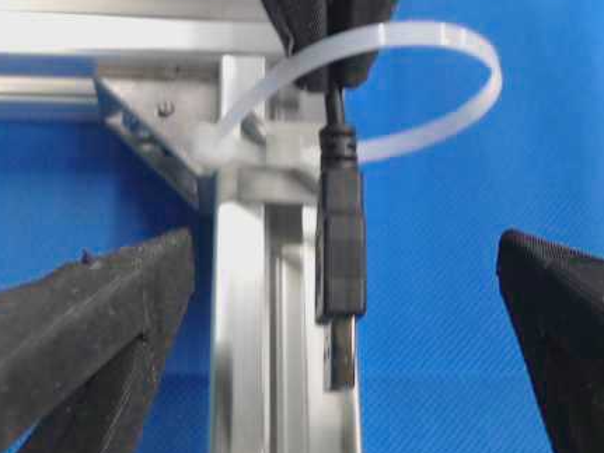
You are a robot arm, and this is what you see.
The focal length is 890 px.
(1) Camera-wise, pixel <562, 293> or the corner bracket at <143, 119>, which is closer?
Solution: Pixel <562, 293>.
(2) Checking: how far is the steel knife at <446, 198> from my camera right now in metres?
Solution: Steel knife not found.
